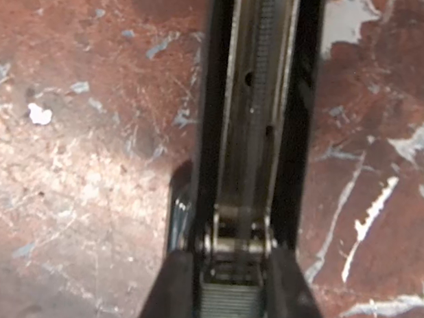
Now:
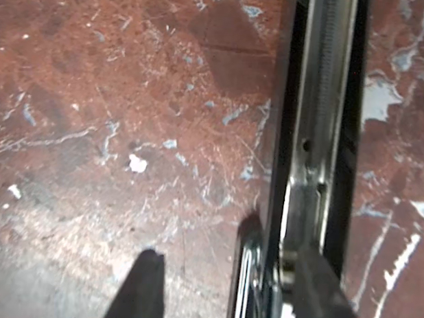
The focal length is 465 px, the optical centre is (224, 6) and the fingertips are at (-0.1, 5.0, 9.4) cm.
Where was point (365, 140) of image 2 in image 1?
[330, 69]
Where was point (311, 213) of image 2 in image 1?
[256, 163]
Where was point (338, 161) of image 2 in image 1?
[290, 96]
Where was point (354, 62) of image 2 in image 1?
out of view
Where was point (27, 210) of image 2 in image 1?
out of view
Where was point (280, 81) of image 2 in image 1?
out of view
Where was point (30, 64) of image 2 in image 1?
out of view
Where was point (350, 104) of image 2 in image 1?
[307, 22]
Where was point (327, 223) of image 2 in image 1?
[277, 174]
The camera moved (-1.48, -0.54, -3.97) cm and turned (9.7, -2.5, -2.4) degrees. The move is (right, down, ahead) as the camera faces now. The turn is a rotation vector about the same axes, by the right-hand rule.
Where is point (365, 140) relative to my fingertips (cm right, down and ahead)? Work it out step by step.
Same point in image 1: (330, 69)
Lens distortion: small, but non-square pixels can throw off triangulation
Depth by eye ≈ 15.4 cm
Right of the camera ≈ 4.7 cm
Down from the camera ≈ 4.2 cm
Offset = (right, down, depth) − fingertips = (4.7, 4.2, 15.4) − (-0.1, 5.0, 9.4) = (4.8, -0.8, 6.0) cm
Between the fingers? no
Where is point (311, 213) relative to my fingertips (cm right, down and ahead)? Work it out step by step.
Same point in image 1: (256, 163)
Lens distortion: small, but non-square pixels can throw off triangulation
Depth by eye ≈ 14.4 cm
Right of the camera ≈ 2.7 cm
Down from the camera ≈ 6.0 cm
Offset = (right, down, depth) − fingertips = (2.7, 6.0, 14.4) − (-0.1, 5.0, 9.4) = (2.8, 1.0, 5.0) cm
Between the fingers? no
